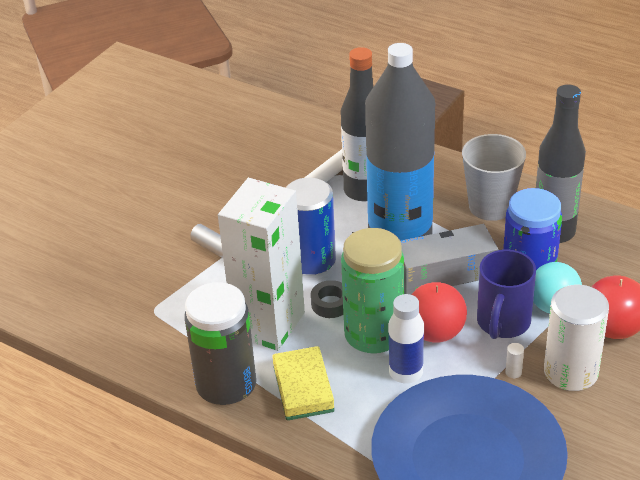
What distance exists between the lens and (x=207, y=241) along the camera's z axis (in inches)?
66.79

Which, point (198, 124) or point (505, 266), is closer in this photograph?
point (505, 266)

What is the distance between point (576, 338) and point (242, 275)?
403 millimetres

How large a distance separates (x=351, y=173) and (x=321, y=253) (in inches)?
6.44

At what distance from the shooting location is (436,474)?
1.406 meters

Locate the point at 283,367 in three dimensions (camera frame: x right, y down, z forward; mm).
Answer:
(-45, 156, 1512)

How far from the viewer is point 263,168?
1.847 m

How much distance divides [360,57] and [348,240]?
0.943 feet

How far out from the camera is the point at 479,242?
64.04 inches

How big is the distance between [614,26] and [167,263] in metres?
2.492

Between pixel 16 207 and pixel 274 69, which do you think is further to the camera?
pixel 274 69

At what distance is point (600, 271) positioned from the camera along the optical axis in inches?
64.93

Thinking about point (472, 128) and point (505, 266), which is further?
point (472, 128)

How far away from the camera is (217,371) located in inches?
57.30

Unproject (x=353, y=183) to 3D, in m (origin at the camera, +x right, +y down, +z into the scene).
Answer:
(0.048, -0.080, 1.763)

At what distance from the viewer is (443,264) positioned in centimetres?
160.8

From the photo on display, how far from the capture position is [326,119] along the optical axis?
1932 millimetres

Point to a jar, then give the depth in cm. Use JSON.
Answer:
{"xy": [370, 287], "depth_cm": 147.2}
